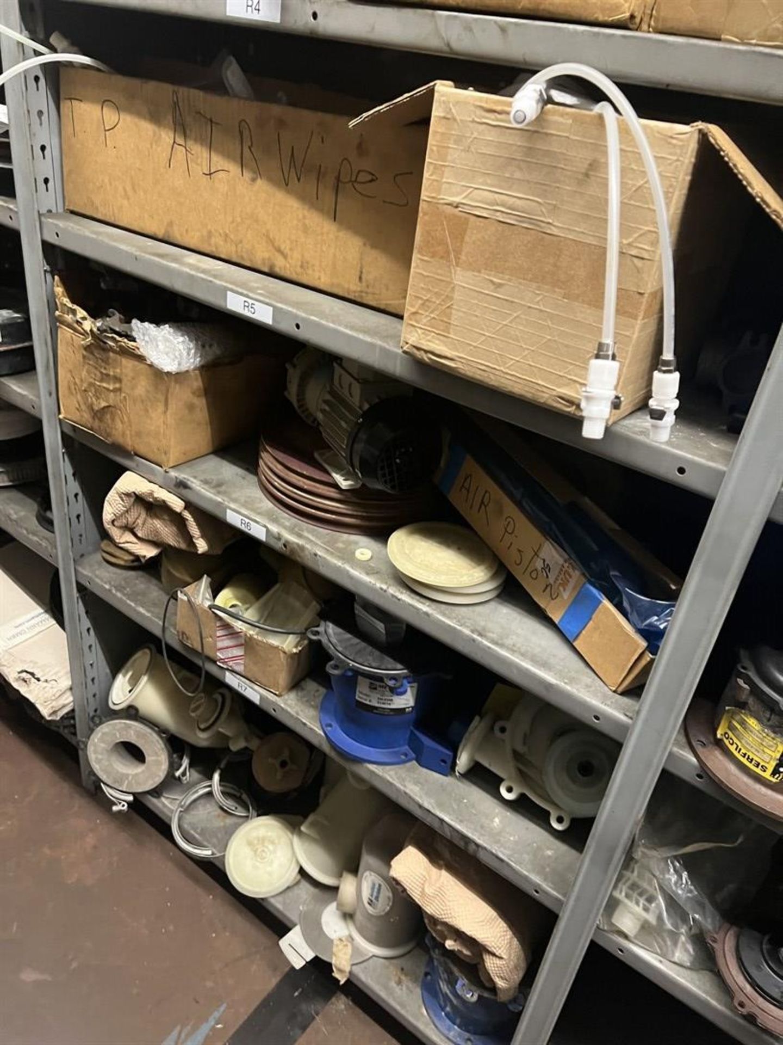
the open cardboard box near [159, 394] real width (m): 0.31
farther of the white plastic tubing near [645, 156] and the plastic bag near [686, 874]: plastic bag
